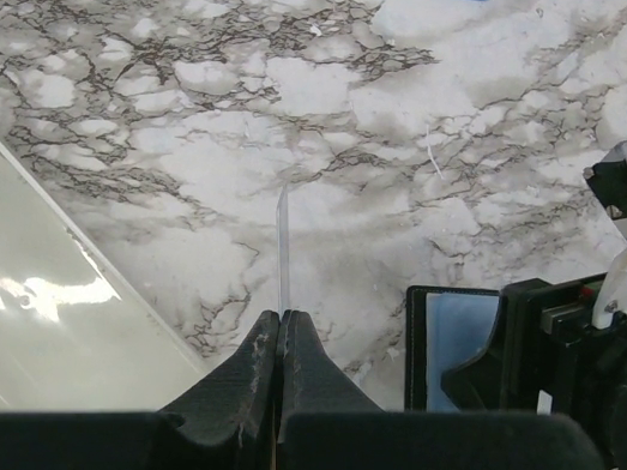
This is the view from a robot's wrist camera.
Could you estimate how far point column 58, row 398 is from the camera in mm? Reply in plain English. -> Around 280 mm.
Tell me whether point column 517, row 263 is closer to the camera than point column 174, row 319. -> no
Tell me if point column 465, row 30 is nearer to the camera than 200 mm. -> no
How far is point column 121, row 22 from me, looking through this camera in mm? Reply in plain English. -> I'd say 328 mm.
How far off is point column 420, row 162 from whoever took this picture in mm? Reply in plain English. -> I'd estimate 361 mm.
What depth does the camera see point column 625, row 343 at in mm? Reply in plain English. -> Close to 211 mm.
